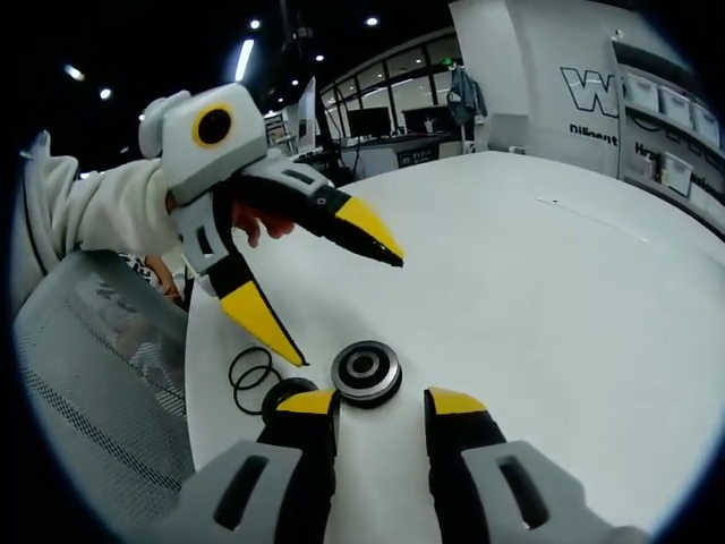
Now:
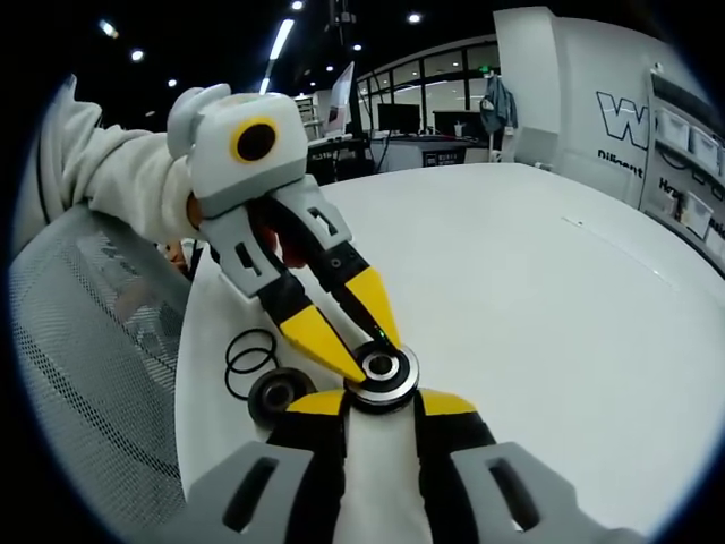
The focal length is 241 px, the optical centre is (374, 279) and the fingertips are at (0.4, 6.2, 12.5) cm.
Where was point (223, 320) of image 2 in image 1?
[222, 343]
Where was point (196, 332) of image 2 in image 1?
[198, 356]
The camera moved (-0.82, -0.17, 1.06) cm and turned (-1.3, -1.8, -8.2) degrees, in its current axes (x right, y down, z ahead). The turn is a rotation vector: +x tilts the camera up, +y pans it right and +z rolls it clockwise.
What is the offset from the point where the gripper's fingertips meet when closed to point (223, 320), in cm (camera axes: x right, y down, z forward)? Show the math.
Match in image 1: (222, 343)
Lens distortion: too large to triangulate
Depth ≈ 19.0 cm
Right of the camera ≈ -14.1 cm
Down from the camera ≈ 3.8 cm
From the fingertips = (right, down, depth) - fingertips = (-14.1, 3.8, 19.0) - (0.4, 6.2, 12.5) = (-14.5, -2.4, 6.5) cm
Would the fingertips close on that exact spot? no
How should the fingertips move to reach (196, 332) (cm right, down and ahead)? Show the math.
Match in image 1: (198, 356)
Lens distortion: too large to triangulate
Depth ≈ 17.7 cm
Right of the camera ≈ -16.8 cm
Down from the camera ≈ 5.1 cm
From the fingertips = (right, down, depth) - fingertips = (-16.8, 5.1, 17.7) - (0.4, 6.2, 12.5) = (-17.2, -1.1, 5.2) cm
Would the fingertips close on that exact spot? no
